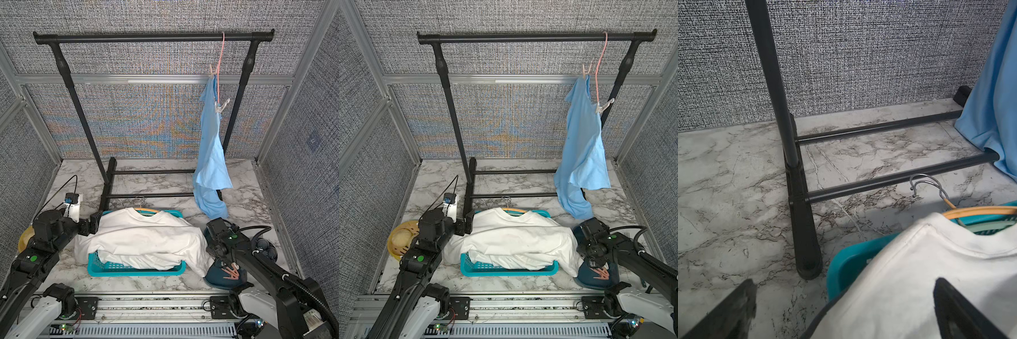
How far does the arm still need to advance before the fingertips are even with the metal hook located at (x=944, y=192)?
0.272 m.

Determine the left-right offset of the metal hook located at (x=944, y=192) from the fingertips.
Right 0.208 m.

